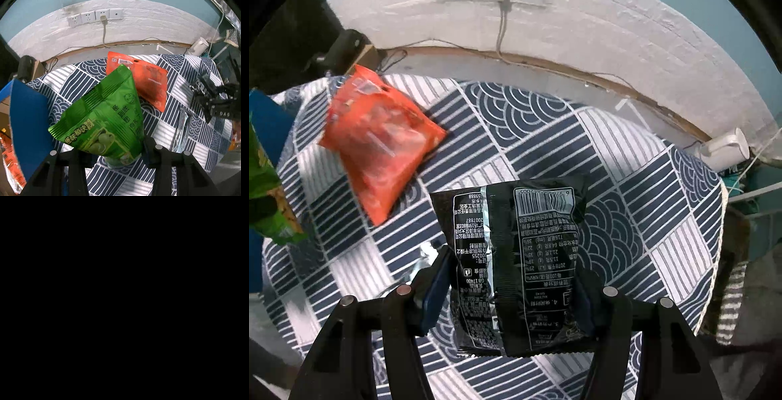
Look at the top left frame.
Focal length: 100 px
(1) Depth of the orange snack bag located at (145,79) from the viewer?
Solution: Close to 19.4 cm.
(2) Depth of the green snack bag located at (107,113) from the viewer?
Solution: Close to 6.9 cm.
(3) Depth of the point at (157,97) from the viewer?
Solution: Close to 20.1 cm.
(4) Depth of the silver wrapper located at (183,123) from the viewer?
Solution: Close to 18.6 cm.
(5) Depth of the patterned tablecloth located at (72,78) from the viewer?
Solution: Close to 19.5 cm.
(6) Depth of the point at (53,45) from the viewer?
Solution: Close to 51.5 cm.
